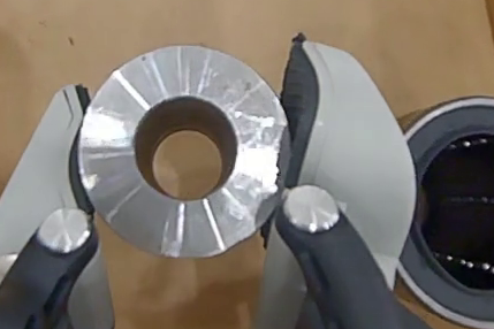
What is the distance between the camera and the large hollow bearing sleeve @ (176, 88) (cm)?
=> 10.9cm.
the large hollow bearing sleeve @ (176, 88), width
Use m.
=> 0.039m.
